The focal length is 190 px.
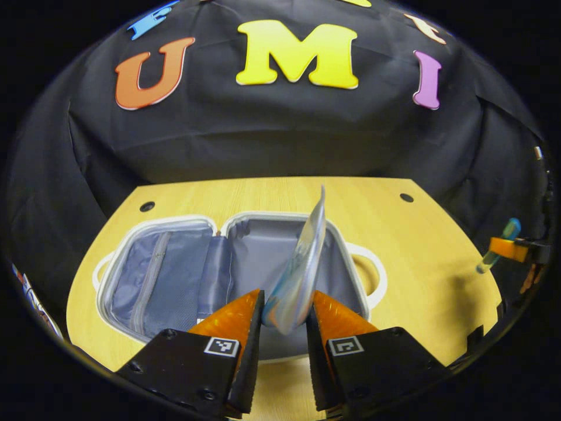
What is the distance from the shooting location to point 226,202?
0.513 m

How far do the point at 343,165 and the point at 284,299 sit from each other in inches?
22.97

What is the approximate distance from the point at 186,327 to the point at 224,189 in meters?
0.468

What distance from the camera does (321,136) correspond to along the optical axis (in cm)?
52.1

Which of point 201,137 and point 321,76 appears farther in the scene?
point 201,137

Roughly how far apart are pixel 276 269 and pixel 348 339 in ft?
0.879

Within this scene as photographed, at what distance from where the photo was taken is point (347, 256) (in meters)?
0.269

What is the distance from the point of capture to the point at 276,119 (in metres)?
0.481

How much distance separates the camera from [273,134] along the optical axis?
51.2cm

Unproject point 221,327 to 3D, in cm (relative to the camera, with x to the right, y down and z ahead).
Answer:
(-3.4, 7.4, 8.2)

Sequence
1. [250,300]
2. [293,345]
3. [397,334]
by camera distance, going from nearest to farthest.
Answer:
[397,334], [250,300], [293,345]

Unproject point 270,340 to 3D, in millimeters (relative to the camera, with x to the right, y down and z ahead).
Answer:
(-16, 199, 196)

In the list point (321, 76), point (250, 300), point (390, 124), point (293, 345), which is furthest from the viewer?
point (390, 124)

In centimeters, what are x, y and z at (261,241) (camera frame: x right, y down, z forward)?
(-3.9, 7.1, 37.6)

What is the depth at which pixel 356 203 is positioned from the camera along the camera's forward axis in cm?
52.1

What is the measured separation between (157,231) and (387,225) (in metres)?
0.558

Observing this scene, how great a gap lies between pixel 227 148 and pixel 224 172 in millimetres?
93

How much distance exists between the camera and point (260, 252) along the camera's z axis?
1.154 ft

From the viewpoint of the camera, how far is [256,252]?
35.1cm

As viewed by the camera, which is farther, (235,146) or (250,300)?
(235,146)

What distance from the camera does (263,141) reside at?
0.525m

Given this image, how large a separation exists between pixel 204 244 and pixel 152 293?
143 millimetres

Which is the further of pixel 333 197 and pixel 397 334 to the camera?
pixel 333 197
